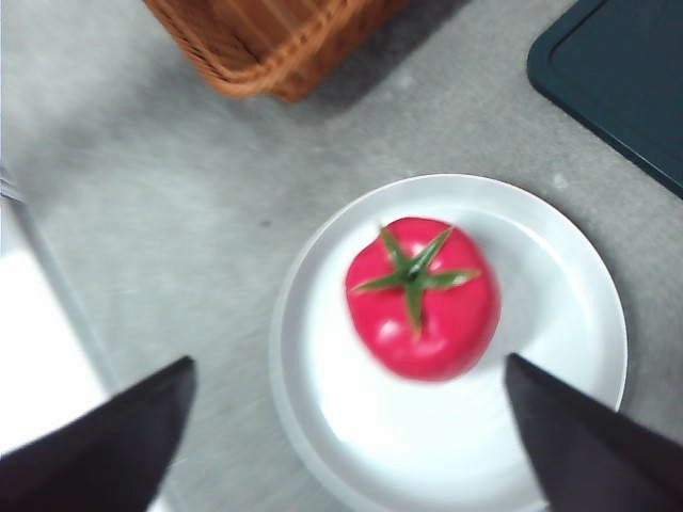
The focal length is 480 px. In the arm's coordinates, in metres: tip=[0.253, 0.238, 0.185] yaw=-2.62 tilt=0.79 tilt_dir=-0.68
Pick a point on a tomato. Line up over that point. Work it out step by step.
Tomato: pixel (423, 298)
Where the gripper would land: (447, 405)
Gap right in the picture ~ 0.000 m
Gap up in the picture ~ 0.045 m
Picture right, in the arm's axes = (cos(yaw), sin(yaw)) = (cos(-2.62), sin(-2.62)) = (-0.867, -0.498)
Picture up, in the arm's axes = (-sin(yaw), cos(yaw)) = (0.498, -0.867)
Move = gap right * picture right + gap up * picture up = 0.000 * (-0.867, -0.498) + 0.045 * (0.498, -0.867) = (0.022, -0.039) m
Goal = tip + move = (0.253, 0.238) + (0.022, -0.039) = (0.275, 0.199) m
Distance to move = sqrt(0.022**2 + (-0.039)**2) = 0.045 m
Lined up before moving (within 0.02 m)? 0.045 >= 0.02, so no
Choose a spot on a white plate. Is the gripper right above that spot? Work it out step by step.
White plate: pixel (395, 443)
Where the gripper would land: (447, 405)
Gap right in the picture ~ -0.029 m
Gap up in the picture ~ -0.019 m
Picture right, in the arm's axes = (cos(yaw), sin(yaw)) = (cos(-2.62), sin(-2.62)) = (-0.867, -0.498)
Picture up, in the arm's axes = (-sin(yaw), cos(yaw)) = (0.498, -0.867)
Move = gap right * picture right + gap up * picture up = -0.029 * (-0.867, -0.498) + (-0.019) * (0.498, -0.867) = (0.016, 0.031) m
Goal = tip + move = (0.253, 0.238) + (0.016, 0.031) = (0.269, 0.269) m
Distance to move = sqrt(0.016**2 + 0.031**2) = 0.035 m
Lined up (within 0.02 m)? 0.035 >= 0.02, so no
